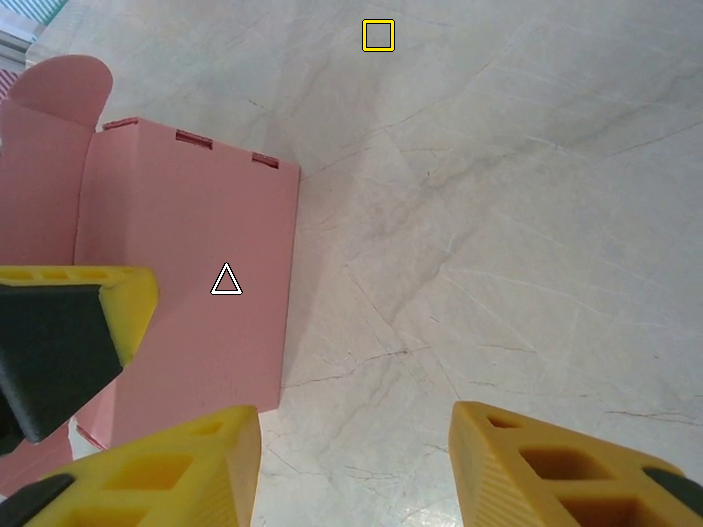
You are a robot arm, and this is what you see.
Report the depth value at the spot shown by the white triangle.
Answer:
roughly 9.0 inches
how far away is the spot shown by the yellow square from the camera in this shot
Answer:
roughly 9.3 inches
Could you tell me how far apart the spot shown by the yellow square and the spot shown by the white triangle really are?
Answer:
roughly 6.1 inches
